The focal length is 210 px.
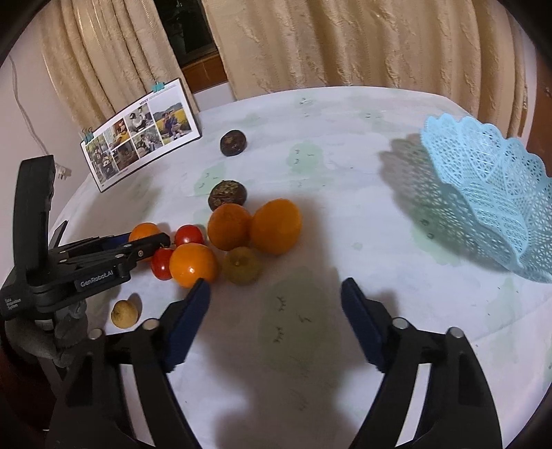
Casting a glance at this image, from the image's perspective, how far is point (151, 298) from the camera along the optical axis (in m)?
0.162

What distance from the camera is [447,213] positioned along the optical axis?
14.2 centimetres

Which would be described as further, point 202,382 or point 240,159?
point 240,159

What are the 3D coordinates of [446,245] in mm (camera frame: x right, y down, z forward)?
(135, 15, 125)

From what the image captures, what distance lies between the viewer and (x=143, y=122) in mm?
340

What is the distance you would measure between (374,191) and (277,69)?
558 mm

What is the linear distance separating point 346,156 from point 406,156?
7.5cm

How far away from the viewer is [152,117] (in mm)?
340

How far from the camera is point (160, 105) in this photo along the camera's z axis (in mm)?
332

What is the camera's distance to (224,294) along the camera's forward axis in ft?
0.495

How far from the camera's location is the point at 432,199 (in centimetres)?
15.6

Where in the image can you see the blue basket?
[490, 204]

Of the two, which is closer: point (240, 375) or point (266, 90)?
point (240, 375)

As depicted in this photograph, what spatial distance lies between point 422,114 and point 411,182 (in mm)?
220

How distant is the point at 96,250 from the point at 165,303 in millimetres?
98

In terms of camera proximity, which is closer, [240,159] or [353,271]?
[353,271]

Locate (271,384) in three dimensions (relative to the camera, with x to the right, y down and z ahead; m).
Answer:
(-0.001, 0.095, 0.102)

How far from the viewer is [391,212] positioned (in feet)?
0.526
